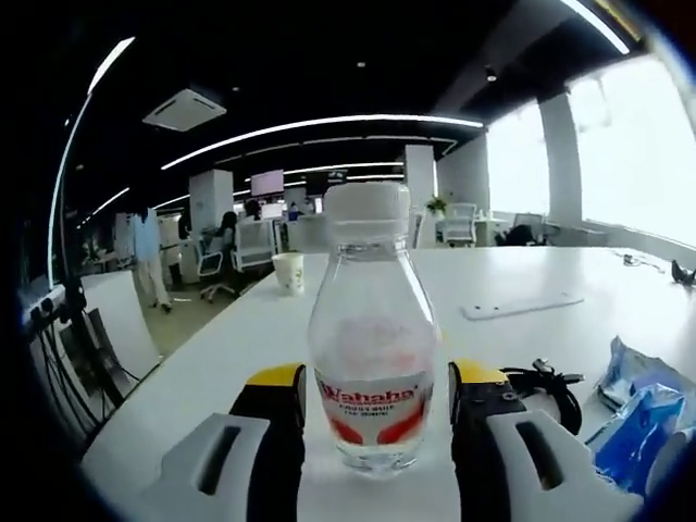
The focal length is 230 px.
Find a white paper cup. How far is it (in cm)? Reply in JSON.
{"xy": [288, 265], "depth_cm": 45.5}
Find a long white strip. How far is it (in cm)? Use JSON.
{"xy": [359, 116], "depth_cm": 346.4}
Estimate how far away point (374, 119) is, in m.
3.596
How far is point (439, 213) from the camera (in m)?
3.280
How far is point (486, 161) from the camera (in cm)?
384.9
